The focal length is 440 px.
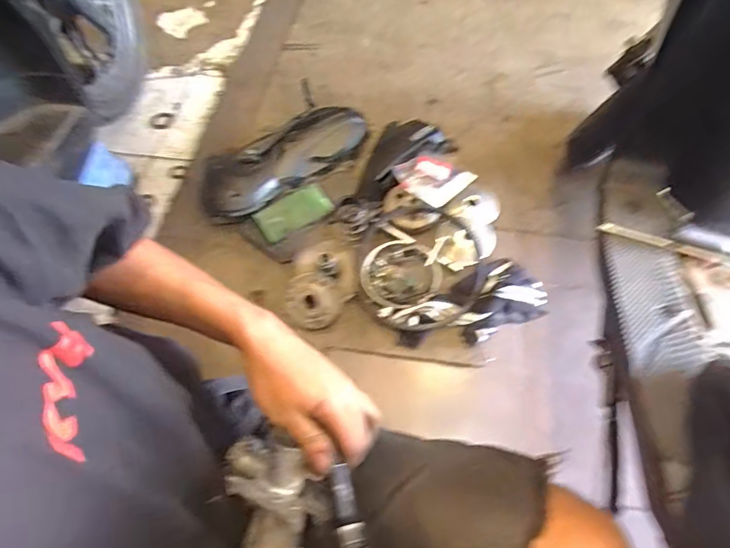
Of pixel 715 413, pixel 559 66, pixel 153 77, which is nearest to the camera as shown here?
pixel 715 413

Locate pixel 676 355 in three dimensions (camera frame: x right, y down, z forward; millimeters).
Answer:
(364, 95, 486)

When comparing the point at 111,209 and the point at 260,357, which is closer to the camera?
the point at 111,209

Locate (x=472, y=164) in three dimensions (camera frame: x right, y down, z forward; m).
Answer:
(0.276, -0.278, 1.106)

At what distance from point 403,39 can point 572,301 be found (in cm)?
91.6

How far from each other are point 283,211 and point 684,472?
0.838 m

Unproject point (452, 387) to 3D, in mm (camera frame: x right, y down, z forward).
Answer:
(177, 229, 879)

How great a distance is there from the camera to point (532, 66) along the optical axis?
124.8cm

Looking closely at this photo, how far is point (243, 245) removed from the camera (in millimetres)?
1023

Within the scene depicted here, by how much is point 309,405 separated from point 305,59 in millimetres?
1198

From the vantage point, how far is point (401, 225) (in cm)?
98.9

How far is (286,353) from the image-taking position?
393 millimetres

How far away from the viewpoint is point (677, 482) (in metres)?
0.393

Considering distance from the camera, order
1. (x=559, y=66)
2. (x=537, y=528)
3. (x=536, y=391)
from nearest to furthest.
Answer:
1. (x=537, y=528)
2. (x=536, y=391)
3. (x=559, y=66)

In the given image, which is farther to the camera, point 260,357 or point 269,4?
point 269,4

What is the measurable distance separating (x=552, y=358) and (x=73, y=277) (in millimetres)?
782

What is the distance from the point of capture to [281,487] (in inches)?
14.86

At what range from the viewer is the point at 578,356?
0.829 metres

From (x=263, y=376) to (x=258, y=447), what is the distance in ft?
0.268

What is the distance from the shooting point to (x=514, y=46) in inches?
51.07

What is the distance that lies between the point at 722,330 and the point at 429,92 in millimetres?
939

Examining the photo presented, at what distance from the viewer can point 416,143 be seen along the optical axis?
1.044 m

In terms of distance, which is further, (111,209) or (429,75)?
(429,75)
